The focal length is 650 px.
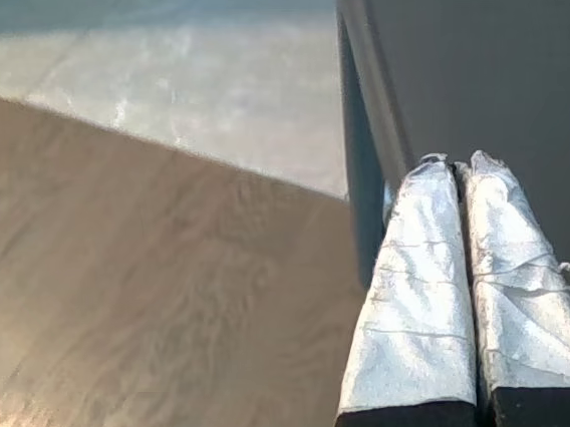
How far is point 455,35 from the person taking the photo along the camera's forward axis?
1.197 ft

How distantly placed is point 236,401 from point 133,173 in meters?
0.42

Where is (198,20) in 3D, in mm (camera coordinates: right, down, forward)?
(-156, -365, 1285)

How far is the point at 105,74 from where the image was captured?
123.4 centimetres

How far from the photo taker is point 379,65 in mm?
355

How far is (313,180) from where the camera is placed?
102.8 cm

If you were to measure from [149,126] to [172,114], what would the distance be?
4.3 centimetres

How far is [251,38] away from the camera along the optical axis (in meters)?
1.24

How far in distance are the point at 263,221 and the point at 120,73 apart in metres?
0.43

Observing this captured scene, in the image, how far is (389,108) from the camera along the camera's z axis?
0.34m

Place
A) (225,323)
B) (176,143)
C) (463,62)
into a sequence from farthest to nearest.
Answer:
(176,143), (225,323), (463,62)

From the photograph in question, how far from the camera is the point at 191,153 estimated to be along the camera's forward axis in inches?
43.20

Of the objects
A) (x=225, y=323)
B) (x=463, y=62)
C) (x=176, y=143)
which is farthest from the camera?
(x=176, y=143)

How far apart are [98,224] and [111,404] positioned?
0.944 ft

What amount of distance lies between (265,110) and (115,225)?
0.30m

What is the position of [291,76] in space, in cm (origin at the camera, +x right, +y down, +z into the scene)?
(1.7, -24.0, 116.6)

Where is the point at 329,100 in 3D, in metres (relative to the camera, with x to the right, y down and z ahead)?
(0.080, -0.192, 1.121)

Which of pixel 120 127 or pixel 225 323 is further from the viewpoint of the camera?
pixel 120 127

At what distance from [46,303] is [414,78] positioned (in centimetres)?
77.1

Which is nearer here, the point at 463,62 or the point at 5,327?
the point at 463,62

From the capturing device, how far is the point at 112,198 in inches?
42.02

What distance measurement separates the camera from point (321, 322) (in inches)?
35.14
